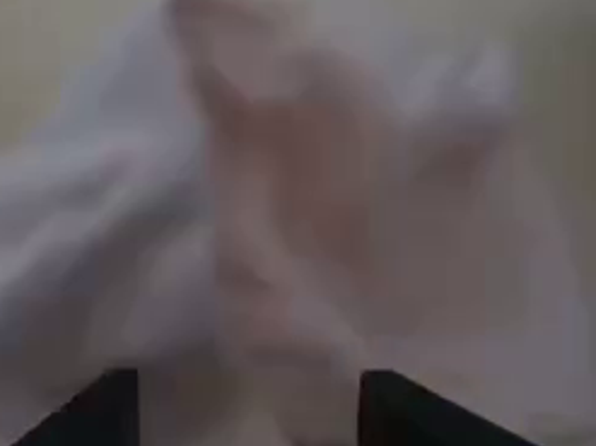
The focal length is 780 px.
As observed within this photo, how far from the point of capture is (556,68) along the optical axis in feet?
0.62

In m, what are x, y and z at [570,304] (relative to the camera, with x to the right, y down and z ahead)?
(0.052, 0.016, 0.160)

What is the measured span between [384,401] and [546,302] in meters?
0.07

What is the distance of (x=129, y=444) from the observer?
0.09 metres

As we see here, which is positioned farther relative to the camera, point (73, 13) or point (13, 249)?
point (73, 13)

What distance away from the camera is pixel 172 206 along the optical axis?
11.4 centimetres

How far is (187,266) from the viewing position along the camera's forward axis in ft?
0.38

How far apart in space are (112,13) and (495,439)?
5.39 inches

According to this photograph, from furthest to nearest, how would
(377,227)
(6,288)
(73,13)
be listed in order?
(73,13), (377,227), (6,288)

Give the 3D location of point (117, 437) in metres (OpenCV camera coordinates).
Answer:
(-0.020, 0.024, 0.083)

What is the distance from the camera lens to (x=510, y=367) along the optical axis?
152 mm

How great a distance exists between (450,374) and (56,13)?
11.9 centimetres

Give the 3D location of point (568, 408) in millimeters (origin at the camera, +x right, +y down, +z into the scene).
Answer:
(50, 35, 154)

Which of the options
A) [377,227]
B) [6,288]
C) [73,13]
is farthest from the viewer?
[73,13]

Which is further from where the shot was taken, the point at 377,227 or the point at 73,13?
the point at 73,13

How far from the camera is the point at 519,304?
0.512ft

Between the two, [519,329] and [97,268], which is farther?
[519,329]

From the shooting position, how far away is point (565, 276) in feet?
0.53

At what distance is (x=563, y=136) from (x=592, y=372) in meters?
0.05

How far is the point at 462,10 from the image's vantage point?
0.19 metres

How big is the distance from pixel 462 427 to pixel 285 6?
0.414 feet

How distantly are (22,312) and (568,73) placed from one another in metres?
0.14

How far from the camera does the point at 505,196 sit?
0.16 meters
